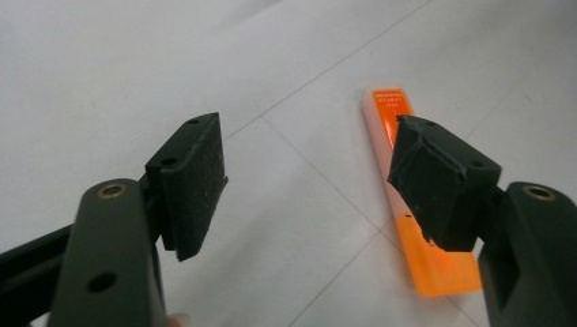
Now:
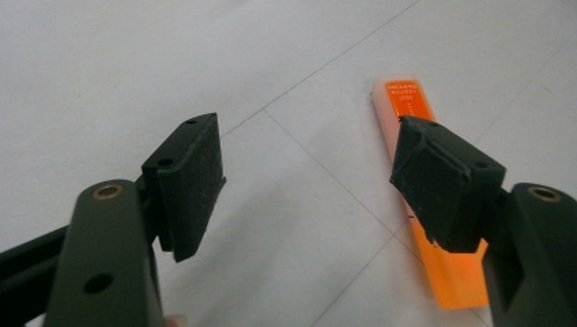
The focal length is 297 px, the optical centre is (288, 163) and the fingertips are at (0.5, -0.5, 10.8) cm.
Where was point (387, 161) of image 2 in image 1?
[374, 163]
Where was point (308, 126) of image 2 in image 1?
[302, 131]
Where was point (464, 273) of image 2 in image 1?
[440, 262]
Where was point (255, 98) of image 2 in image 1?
[254, 106]
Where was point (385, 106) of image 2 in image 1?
[373, 113]
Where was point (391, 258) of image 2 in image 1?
[376, 251]
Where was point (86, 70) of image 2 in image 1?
[100, 81]
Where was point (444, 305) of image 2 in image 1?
[423, 294]
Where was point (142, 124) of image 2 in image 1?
[150, 130]
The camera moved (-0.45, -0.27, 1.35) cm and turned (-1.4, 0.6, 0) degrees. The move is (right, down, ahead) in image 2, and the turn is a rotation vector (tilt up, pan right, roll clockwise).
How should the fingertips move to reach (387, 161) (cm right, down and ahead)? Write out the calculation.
Match in image 1: (374, 163)
Lens distortion: small
Corrected for the turn = (374, 163) rotated by (1.4, -0.6, 0) degrees = (371, 156)
Shift in x = 371 - 387 = -16 px
Pixels from centre = 371 - 288 = 83 px
Depth = (focal length × move right - pixels from centre × move ahead) / shift = (297 × (-0.45) - 83 × 1.35) / (-16) = (-133.65 - 112.05) / (-16) = -245.7 / (-16) = 15.4 cm
Right of the camera = (x - centre x) × depth / focal length = (387 - 288) × 15.4 / 297 = 5.1 cm
Down from the camera = (y - centre y) × depth / focal length = (161 - 163) × 15.4 / 297 = -0.1 cm
Offset = (right, down, depth) - fingertips = (5.1, -0.1, 15.4) - (0.5, -0.5, 10.8) = (4.6, 0.4, 4.6) cm
Is that point where the fingertips would close? no
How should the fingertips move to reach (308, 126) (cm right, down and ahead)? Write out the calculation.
Match in image 1: (302, 131)
Lens distortion: small
Corrected for the turn = (302, 131) rotated by (1.4, -0.6, 0) degrees = (299, 124)
Shift in x = 299 - 308 = -9 px, too small to triangulate
Estimated depth ≈ 15.9 cm
Right of the camera = (x - centre x) × depth / focal length = (308 - 288) × 15.9 / 297 = 1.1 cm
Down from the camera = (y - centre y) × depth / focal length = (126 - 163) × 15.9 / 297 = -2.0 cm
Offset = (right, down, depth) - fingertips = (1.1, -2.0, 15.9) - (0.5, -0.5, 10.8) = (0.6, -1.5, 5.1) cm
Is that point where the fingertips would close? no
